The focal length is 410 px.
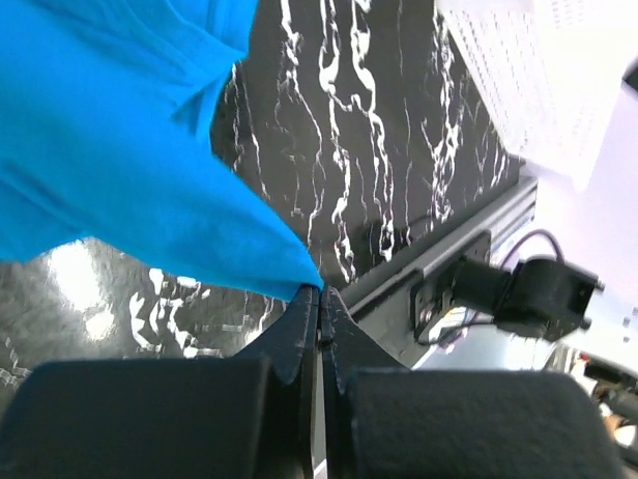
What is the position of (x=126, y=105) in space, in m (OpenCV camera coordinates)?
(-0.085, -0.059, 0.179)

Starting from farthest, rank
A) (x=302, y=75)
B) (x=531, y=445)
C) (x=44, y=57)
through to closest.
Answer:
(x=302, y=75) → (x=44, y=57) → (x=531, y=445)

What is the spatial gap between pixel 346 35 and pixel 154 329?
0.247 m

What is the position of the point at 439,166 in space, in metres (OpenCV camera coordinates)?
(0.133, -0.081, 0.445)

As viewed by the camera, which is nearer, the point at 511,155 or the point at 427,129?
the point at 427,129

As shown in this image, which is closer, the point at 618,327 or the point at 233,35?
the point at 233,35

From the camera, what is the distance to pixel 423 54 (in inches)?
14.98

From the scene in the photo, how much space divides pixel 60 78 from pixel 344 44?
203mm

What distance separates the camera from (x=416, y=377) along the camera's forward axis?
0.129 feet

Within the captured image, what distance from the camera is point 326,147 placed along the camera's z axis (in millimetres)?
313

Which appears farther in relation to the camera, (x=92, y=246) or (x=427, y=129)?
(x=427, y=129)

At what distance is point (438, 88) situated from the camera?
0.412 meters

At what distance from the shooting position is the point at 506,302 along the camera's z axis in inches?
17.49

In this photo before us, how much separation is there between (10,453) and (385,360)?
65mm

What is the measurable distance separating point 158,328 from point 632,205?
705 millimetres

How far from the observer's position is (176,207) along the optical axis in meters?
0.154

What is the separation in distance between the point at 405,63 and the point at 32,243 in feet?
1.046

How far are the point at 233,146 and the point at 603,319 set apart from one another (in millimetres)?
391

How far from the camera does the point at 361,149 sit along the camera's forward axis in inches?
13.57

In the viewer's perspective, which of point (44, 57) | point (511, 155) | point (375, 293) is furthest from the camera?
point (511, 155)

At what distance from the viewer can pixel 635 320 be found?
38.8 cm

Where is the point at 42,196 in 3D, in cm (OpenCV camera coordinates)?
(-12.0, -1.9, 17.6)

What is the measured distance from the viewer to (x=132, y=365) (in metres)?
0.036
